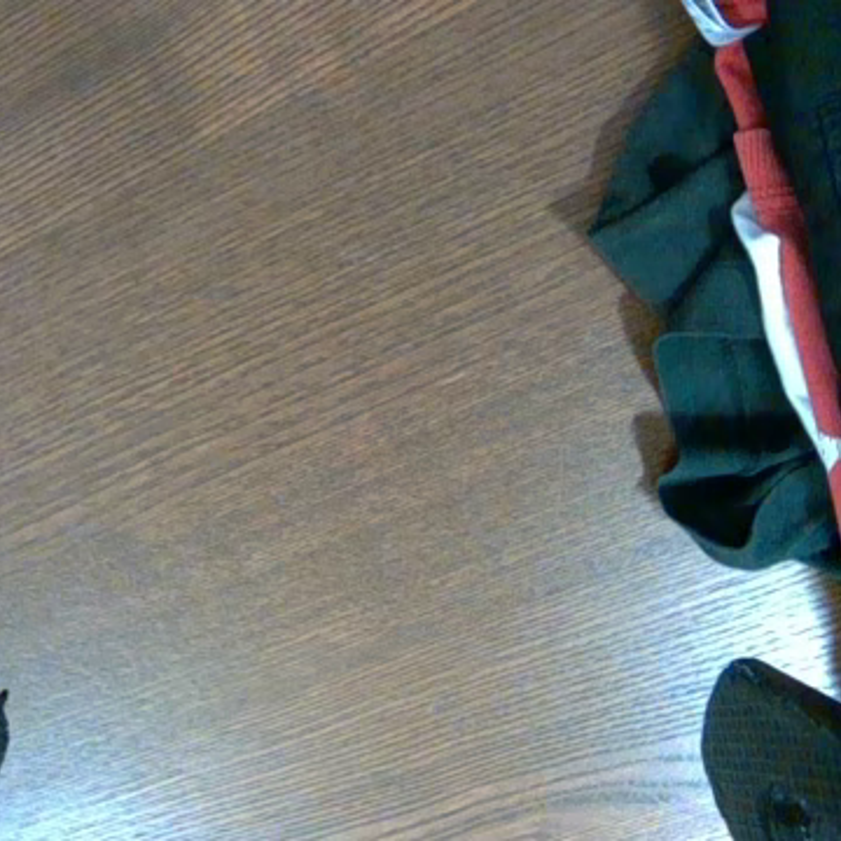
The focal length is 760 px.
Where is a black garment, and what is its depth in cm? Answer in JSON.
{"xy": [741, 489], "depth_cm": 24.0}
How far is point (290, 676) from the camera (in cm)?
28.1
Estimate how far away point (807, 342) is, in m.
0.22
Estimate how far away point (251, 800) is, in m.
0.29
